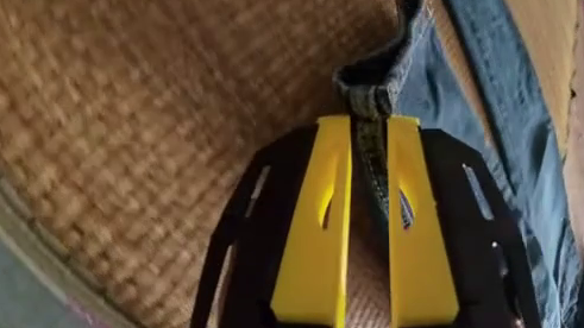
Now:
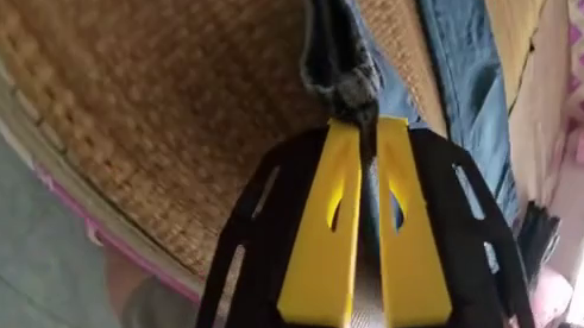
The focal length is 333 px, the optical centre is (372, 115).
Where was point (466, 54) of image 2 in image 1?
[521, 113]
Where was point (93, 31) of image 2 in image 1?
[123, 146]
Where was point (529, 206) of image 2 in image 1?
out of view
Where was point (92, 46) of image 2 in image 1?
[123, 164]
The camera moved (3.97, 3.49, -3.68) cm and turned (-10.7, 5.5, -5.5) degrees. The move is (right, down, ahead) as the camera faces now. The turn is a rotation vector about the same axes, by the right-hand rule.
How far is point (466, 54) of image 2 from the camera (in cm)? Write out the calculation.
Same point in image 1: (521, 113)
Lens distortion: too large to triangulate
Depth by eye ≈ 69.6 cm
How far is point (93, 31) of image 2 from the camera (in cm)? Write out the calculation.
Same point in image 1: (123, 146)
Lens distortion: too large to triangulate
Depth by eye ≈ 18.9 cm
